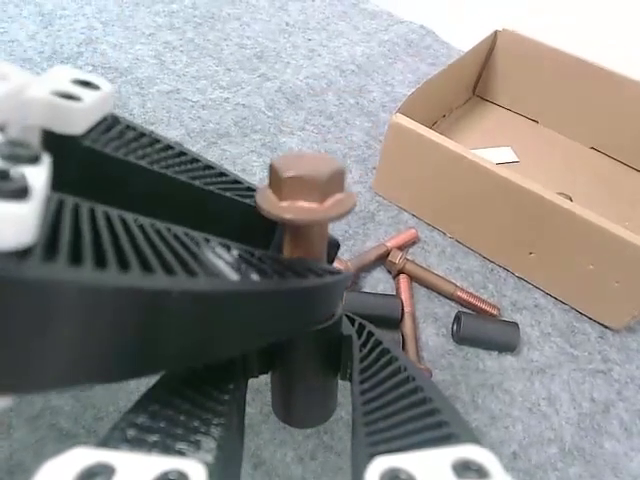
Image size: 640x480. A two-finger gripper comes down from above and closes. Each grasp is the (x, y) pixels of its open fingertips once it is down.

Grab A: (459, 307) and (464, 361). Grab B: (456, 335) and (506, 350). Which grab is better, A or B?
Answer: A

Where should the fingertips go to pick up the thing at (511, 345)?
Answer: [[480, 309], [484, 367]]

